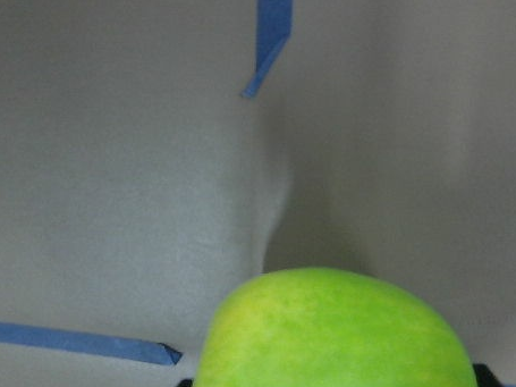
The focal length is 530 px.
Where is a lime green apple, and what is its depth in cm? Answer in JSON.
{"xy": [330, 370], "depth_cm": 13.8}
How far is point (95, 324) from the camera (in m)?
0.198
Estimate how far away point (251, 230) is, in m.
0.174
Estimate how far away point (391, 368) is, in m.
0.139
